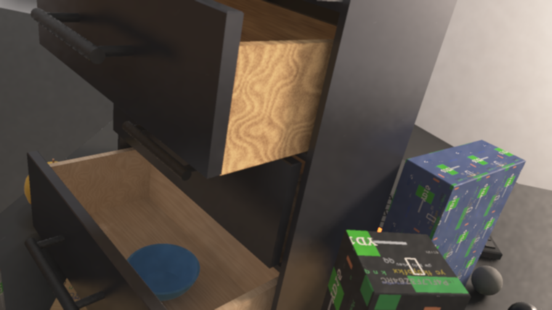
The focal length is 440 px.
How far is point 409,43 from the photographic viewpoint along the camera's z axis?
1.218 ft

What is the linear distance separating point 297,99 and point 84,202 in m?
0.396

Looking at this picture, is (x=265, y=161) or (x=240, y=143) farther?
(x=265, y=161)

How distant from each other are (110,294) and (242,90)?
0.809 feet

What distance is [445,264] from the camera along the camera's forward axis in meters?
0.340

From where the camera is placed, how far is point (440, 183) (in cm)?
44.5

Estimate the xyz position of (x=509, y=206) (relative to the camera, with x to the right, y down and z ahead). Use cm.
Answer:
(45.7, 10.2, 86.6)

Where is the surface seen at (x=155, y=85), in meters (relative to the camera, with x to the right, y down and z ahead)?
(-0.086, -0.049, 0.314)

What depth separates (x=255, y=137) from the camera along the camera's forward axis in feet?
1.011

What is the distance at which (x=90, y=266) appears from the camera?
1.409 ft

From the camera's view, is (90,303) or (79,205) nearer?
(90,303)

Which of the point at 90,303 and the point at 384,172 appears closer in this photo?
the point at 90,303

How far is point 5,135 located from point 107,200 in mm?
2350

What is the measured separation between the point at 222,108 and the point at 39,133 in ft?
8.956

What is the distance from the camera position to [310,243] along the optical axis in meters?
0.409

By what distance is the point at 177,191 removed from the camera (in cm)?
59.9

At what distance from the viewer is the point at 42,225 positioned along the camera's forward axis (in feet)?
1.747
